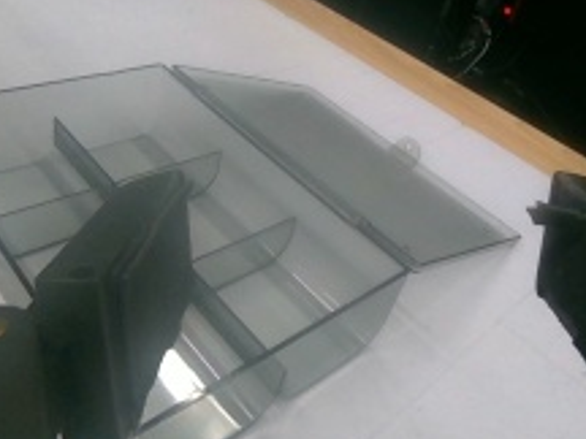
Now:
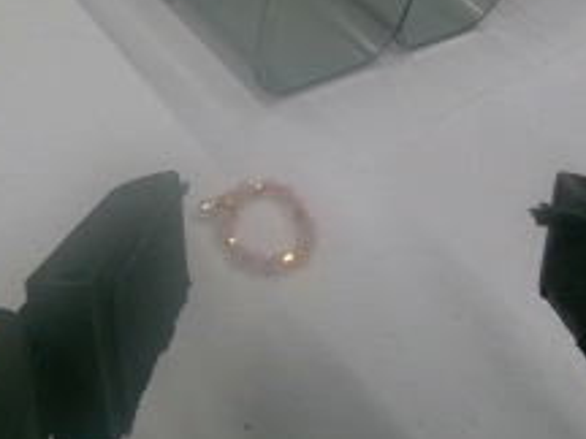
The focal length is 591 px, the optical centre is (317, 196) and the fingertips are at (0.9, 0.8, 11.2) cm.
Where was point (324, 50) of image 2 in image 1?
[200, 434]
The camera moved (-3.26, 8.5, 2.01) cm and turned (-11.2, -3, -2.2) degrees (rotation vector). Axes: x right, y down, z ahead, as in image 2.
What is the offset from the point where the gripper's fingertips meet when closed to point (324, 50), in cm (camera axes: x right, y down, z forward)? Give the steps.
Match in image 1: (200, 434)
Lens distortion: small
With the camera's turn undone = (200, 434) rotated by (11.2, 3, 2.2) degrees = (231, 303)
Disparity in y = 303 - 50 = 253 px
Pixels from centre = 303 - 196 = 107 px
Depth = (focal length × move down - pixels from centre × move ahead) / disparity = (591 × 8.5 - 107 × 2.01) / 253 = (5023.5 - 215.07) / 253 = 4808.43 / 253 = 19.0 cm
Right of the camera = (x - centre x) × depth / focal length = (324 - 317) × 19.0 / 591 = 0.2 cm
Down from the camera = (y - centre y) × depth / focal length = (50 - 196) × 19.0 / 591 = -4.7 cm
Offset = (right, down, depth) - fingertips = (0.2, -4.7, 19.0) - (0.9, 0.8, 11.2) = (-0.7, -5.5, 7.8) cm
Would the fingertips close on that exact spot? no
